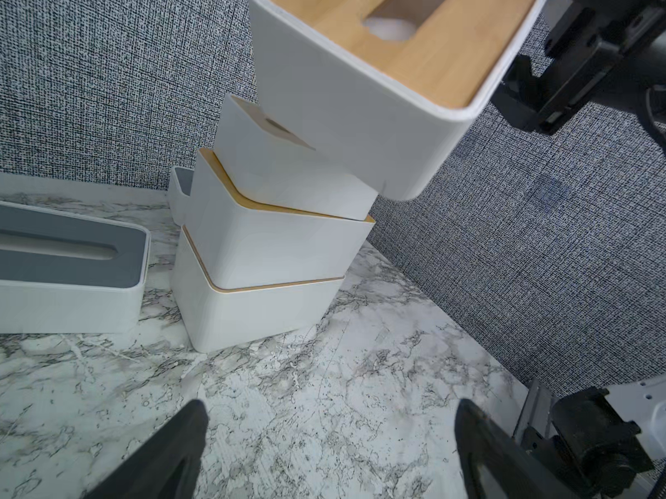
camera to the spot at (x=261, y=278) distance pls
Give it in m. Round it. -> About 0.31m
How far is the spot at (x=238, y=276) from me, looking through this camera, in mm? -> About 286mm
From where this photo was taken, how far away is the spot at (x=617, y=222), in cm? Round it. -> About 57cm
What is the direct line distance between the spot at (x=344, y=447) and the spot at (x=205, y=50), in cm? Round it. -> About 65cm
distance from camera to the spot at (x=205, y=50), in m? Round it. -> About 0.53m
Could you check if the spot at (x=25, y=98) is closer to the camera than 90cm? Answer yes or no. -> Yes
